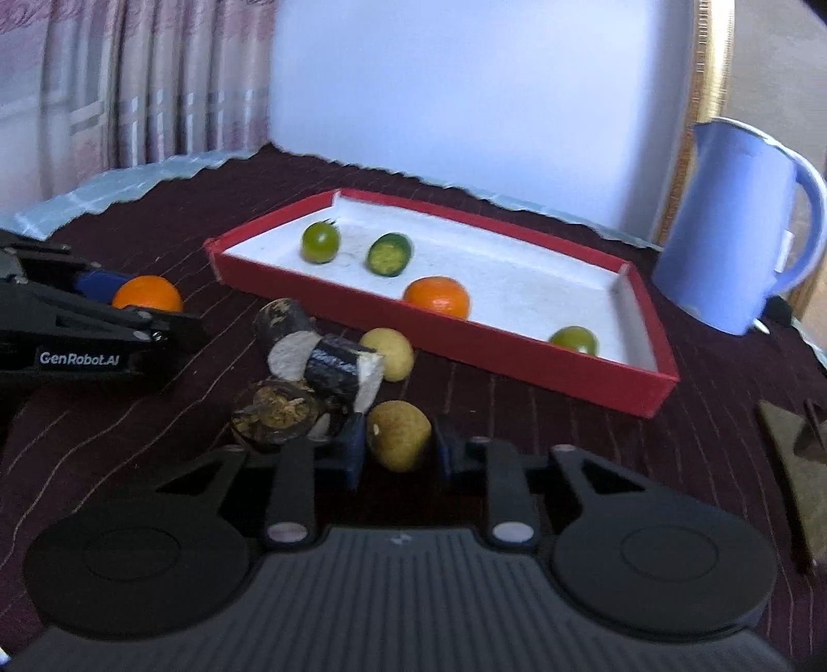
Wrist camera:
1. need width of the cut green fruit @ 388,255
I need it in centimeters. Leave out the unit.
3.2
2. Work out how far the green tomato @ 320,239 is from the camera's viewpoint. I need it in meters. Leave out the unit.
0.304
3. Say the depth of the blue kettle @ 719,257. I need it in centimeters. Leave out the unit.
30.9
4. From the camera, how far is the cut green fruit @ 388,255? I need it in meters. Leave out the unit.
0.300
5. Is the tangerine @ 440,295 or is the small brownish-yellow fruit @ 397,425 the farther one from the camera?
tangerine
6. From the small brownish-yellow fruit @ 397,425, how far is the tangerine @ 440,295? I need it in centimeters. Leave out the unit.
11.8
